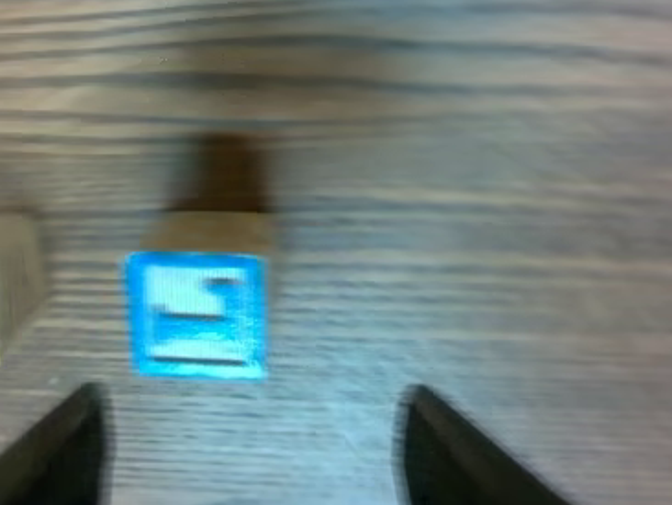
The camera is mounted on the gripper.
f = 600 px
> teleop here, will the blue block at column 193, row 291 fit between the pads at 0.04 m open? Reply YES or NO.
YES
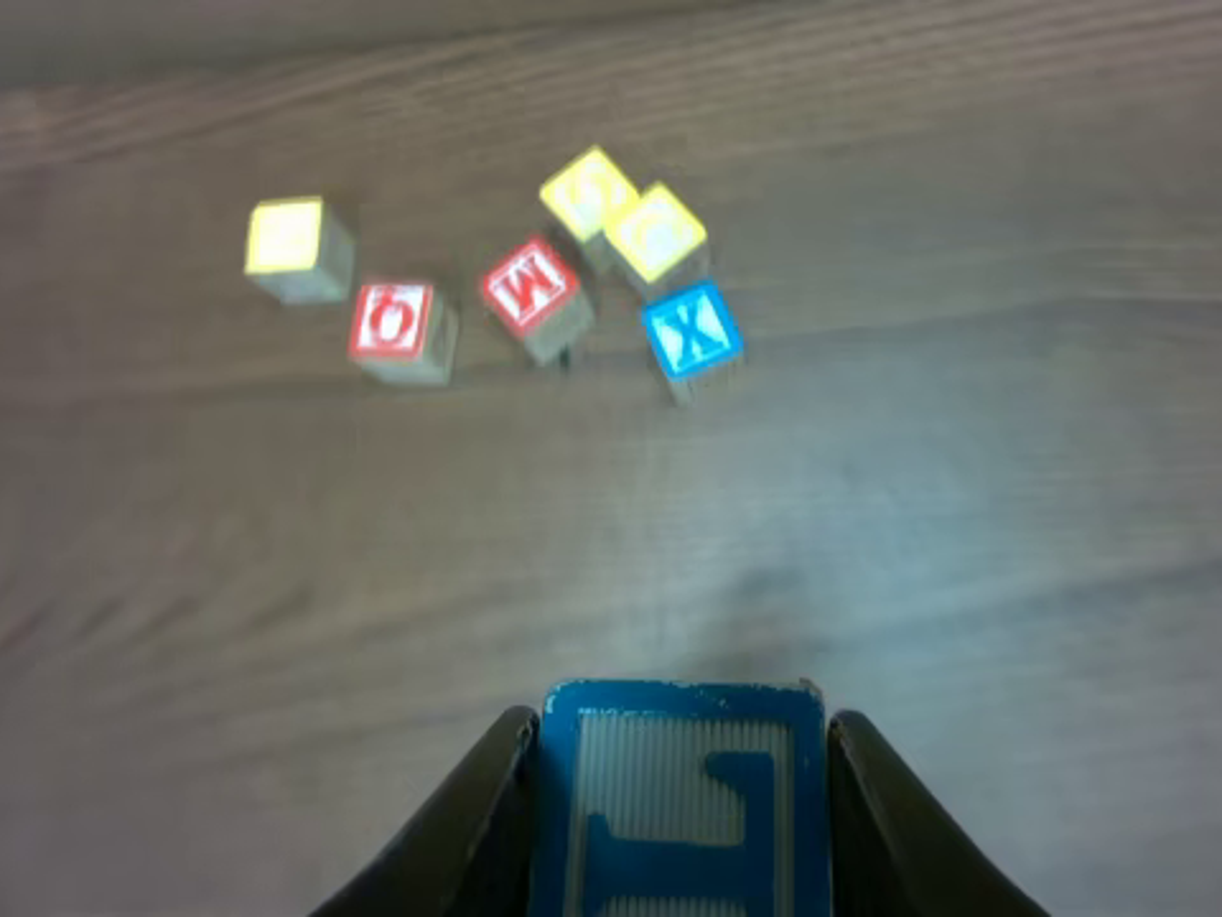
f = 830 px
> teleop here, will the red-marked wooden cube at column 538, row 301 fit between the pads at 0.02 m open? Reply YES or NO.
NO
